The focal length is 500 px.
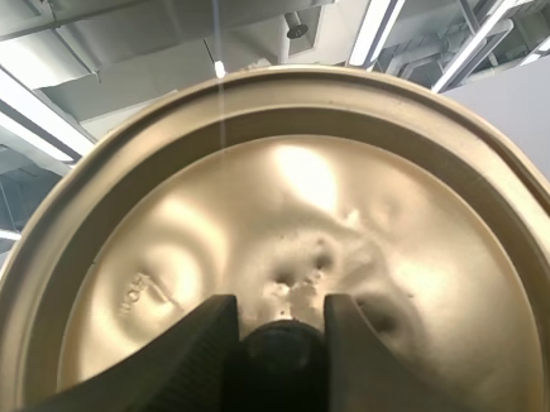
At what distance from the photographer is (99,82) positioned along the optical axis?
2.456 m

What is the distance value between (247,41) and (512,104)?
2059 millimetres

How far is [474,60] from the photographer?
3.044 metres

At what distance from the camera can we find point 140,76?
2.503 meters

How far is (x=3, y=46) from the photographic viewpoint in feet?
6.058

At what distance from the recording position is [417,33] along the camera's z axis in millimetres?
2995

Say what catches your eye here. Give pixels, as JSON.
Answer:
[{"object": "golden lid", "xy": [300, 207]}]

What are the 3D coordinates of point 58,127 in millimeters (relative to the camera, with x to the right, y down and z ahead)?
(-699, -260, 1680)

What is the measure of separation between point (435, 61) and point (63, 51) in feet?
7.485

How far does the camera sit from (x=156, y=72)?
2.504 metres

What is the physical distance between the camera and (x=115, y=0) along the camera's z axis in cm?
176.0

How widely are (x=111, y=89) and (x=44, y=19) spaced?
0.772 metres

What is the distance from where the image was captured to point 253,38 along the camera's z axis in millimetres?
2459

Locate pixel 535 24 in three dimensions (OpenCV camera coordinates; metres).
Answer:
(1.858, -1.301, 3.284)
